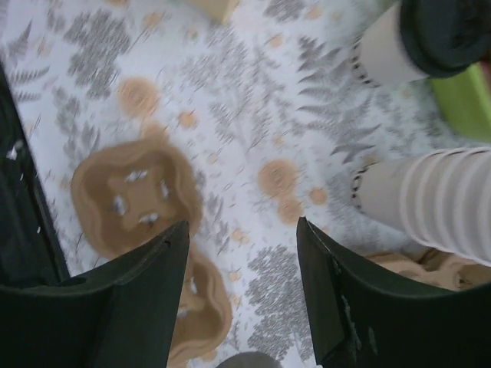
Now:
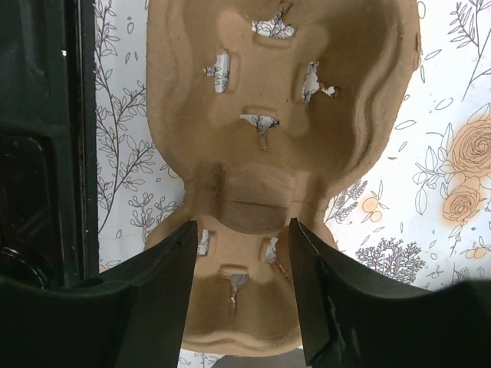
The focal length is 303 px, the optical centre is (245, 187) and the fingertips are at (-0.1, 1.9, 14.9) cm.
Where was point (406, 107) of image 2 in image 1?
[222, 179]
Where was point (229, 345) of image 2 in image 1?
[186, 351]
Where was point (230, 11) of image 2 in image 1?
[112, 178]
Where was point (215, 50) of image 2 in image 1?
[112, 196]
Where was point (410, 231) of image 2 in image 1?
[272, 238]
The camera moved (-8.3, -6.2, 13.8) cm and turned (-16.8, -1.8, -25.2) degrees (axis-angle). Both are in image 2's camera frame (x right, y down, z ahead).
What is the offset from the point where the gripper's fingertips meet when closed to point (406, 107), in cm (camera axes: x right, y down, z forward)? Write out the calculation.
Match in image 1: (222, 179)
Lens distortion: small
With the camera's turn undone = (222, 179) rotated by (16.8, 1.8, 25.2) degrees = (256, 82)
Disparity in x = 256 - 406 = -150 px
Pixels from centre = 256 - 245 = 11 px
Depth = (focal length * move right - pixels from centre * move ahead) / disparity = (303 * (-8.3) - 11 * 13.8) / (-150) = (-2514.9 - 151.8) / (-150) = -2666.7 / (-150) = 17.8 cm
Right of the camera = (x - centre x) * depth / focal length = (406 - 245) * 17.8 / 303 = 9.5 cm
Down from the camera = (y - centre y) * depth / focal length = (107 - 187) * 17.8 / 303 = -4.7 cm
Offset = (right, down, depth) - fingertips = (9.5, -4.7, 17.8) - (-0.1, 1.9, 14.9) = (9.6, -6.6, 2.9) cm
Between the fingers? no
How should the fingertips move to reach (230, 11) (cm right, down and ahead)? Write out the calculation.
Match in image 1: (112, 178)
Lens distortion: small
With the camera's turn undone = (112, 178) rotated by (16.8, 1.8, 25.2) degrees = (150, 30)
Disparity in x = 150 - 230 = -80 px
Pixels from centre = 150 - 245 = -95 px
Depth = (focal length * move right - pixels from centre * move ahead) / disparity = (303 * (-8.3) - (-95) * 13.8) / (-80) = (-2514.9 - (-1311)) / (-80) = -1203.9 / (-80) = 15.0 cm
Right of the camera = (x - centre x) * depth / focal length = (230 - 245) * 15.0 / 303 = -0.7 cm
Down from the camera = (y - centre y) * depth / focal length = (11 - 187) * 15.0 / 303 = -8.7 cm
Offset = (right, down, depth) - fingertips = (-0.7, -8.7, 15.0) - (-0.1, 1.9, 14.9) = (-0.6, -10.6, 0.1) cm
Between the fingers? no
